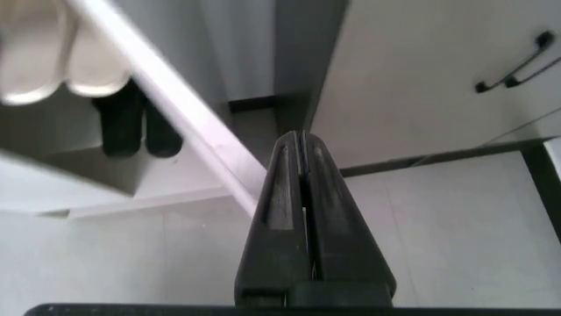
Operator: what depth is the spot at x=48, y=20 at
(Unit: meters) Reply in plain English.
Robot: Somewhere near 0.38 m.
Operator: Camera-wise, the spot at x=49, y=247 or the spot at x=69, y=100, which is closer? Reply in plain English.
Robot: The spot at x=69, y=100 sits closer.
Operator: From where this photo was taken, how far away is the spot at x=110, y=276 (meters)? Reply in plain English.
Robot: Roughly 0.95 m.
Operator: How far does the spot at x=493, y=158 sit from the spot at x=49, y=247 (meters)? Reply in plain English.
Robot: Estimated: 1.61 m.
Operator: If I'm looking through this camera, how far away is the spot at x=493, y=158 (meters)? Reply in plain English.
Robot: Its depth is about 1.05 m.
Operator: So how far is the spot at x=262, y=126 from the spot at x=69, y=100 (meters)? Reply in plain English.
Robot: It's about 0.61 m.
